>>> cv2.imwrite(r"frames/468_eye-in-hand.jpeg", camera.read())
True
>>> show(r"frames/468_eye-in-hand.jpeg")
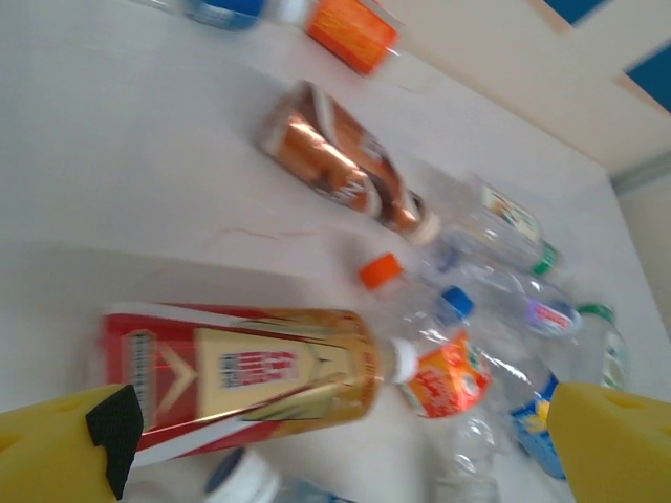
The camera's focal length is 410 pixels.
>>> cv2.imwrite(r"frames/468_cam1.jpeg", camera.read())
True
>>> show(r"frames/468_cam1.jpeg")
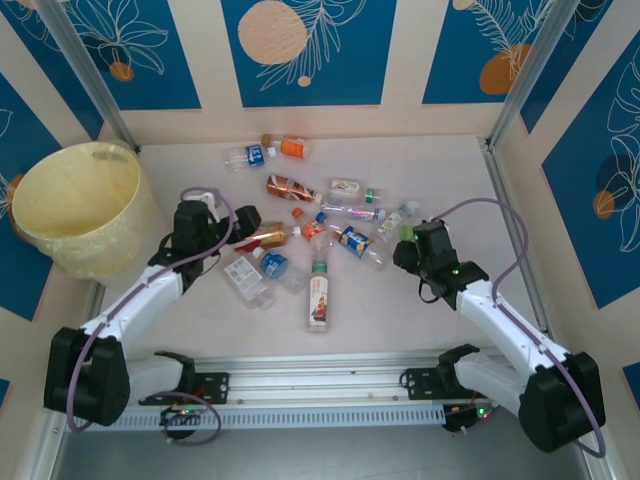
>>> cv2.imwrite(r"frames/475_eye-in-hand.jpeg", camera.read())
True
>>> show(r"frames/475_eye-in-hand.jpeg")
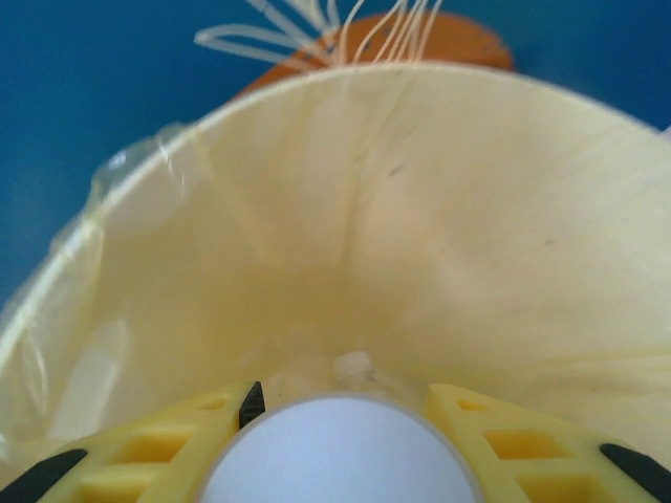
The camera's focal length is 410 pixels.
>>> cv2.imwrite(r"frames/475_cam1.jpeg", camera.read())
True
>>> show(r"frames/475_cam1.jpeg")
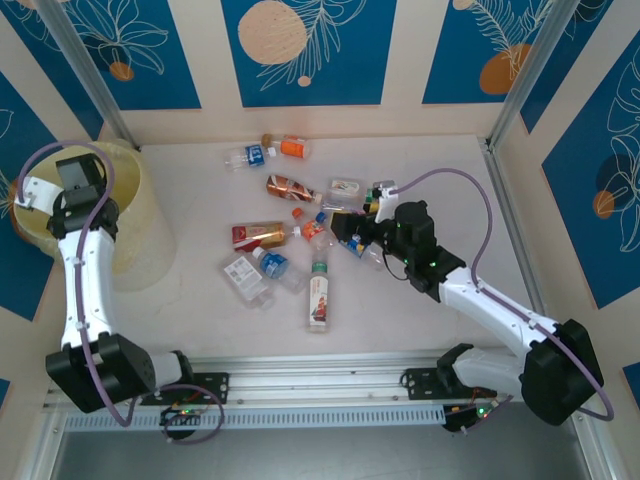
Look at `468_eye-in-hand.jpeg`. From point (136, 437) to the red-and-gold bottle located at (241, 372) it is 8.4 cm.
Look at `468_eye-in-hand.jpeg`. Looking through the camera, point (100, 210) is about 23.2 cm away.
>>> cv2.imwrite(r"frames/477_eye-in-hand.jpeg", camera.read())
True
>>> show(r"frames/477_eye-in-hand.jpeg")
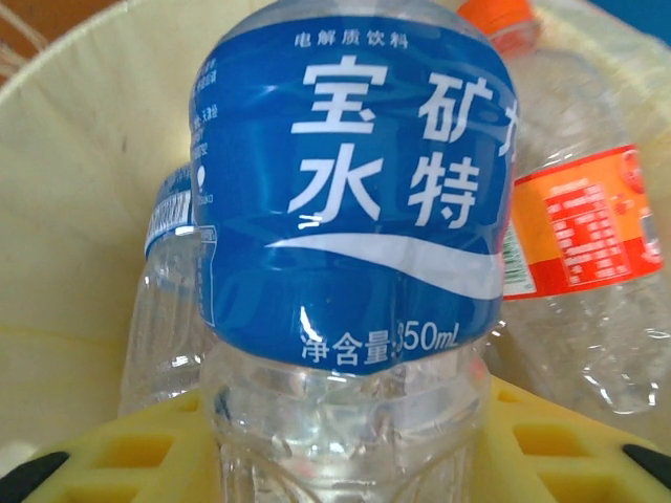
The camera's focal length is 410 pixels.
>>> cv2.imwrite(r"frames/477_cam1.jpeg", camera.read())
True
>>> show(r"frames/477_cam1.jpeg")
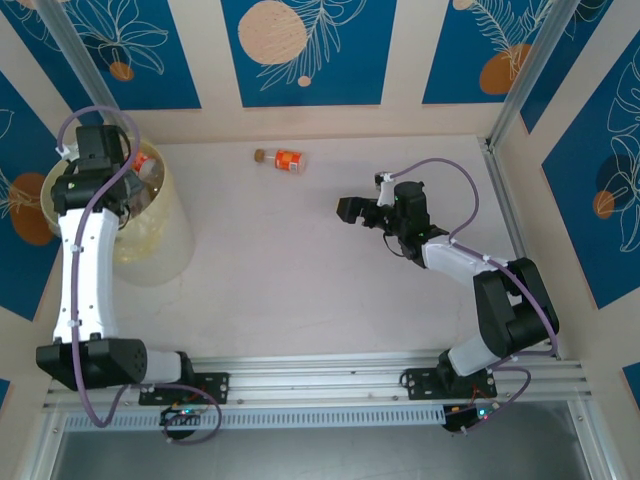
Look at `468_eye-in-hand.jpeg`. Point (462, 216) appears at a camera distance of 35.7 cm.
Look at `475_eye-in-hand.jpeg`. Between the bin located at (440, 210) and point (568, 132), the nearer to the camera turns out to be point (568, 132).
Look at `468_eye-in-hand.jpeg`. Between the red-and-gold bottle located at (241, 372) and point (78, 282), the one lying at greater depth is point (78, 282).
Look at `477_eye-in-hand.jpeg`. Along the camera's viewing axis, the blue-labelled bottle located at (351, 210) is 6.0 cm out.
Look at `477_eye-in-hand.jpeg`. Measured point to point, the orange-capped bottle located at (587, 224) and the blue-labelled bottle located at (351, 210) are 10.6 cm apart.
